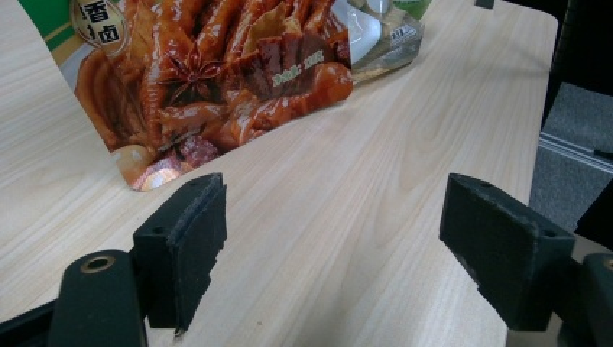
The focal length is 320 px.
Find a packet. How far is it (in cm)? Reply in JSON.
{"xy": [193, 74], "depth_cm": 17.3}
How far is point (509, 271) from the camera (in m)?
0.072
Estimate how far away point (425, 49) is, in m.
0.301
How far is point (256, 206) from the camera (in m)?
0.181
